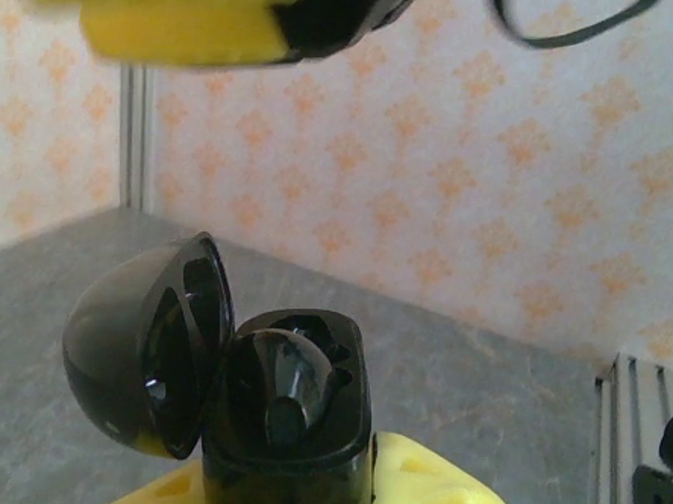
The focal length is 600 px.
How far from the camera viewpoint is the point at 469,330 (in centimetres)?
73.6

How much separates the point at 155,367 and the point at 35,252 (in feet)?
2.499

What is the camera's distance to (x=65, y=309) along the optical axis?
2.050 feet

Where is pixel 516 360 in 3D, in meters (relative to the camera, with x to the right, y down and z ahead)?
(0.201, 0.124, 0.692)

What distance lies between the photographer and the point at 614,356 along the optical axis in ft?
2.461

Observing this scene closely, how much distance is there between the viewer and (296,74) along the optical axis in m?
0.791

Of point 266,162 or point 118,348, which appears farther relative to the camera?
point 266,162

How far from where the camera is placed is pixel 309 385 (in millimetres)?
69

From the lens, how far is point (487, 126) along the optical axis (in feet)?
2.373

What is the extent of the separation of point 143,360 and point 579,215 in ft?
2.369

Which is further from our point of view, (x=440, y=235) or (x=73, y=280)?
(x=440, y=235)

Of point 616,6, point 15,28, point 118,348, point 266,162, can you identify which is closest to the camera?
point 118,348

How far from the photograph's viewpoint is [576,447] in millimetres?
570

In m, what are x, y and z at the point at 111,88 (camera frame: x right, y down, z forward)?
(-0.331, -0.241, 0.853)

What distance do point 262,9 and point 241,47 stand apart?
0.013m

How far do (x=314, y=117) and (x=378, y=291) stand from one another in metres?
0.255

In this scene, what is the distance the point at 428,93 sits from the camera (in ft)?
2.414
